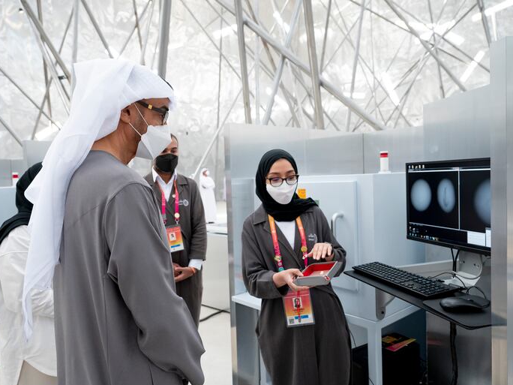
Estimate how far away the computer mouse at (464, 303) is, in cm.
159.5
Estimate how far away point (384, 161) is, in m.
2.688
